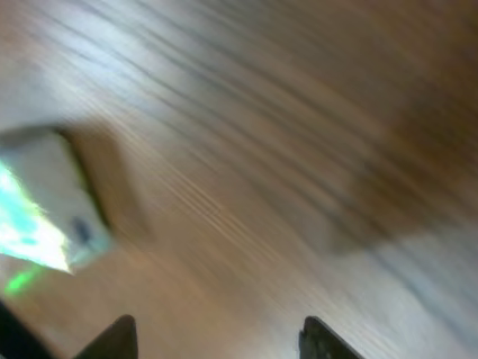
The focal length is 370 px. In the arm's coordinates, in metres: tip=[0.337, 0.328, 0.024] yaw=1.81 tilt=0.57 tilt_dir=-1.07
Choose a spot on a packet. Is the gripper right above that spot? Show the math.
Packet: at (29, 211)
Spot straight below the gripper: (272, 261)
Offset right in the picture ~ -0.093 m
Offset up in the picture ~ 0.000 m
Picture right, in the arm's axes = (cos(yaw), sin(yaw)) = (cos(1.81), sin(1.81)) = (-0.237, 0.972)
Picture up, in the arm's axes = (-sin(yaw), cos(yaw)) = (-0.972, -0.237)
Move = offset right * picture right + offset up * picture up = -0.093 * (-0.237, 0.972) + 0.000 * (-0.972, -0.237) = (0.022, -0.090) m
Goal = tip + move = (0.337, 0.328) + (0.022, -0.090) = (0.359, 0.238) m
Length of the move = sqrt(0.022**2 + (-0.090)**2) = 0.093 m
Lined up (within 0.02 m)? 0.093 >= 0.02, so no
